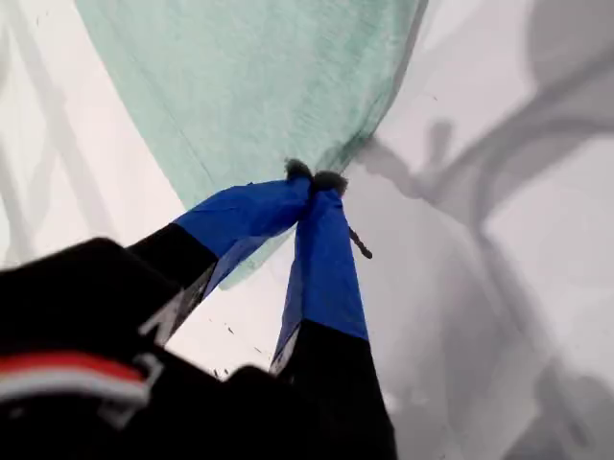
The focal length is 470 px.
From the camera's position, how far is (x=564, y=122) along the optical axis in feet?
0.539

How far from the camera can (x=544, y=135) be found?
0.169 metres
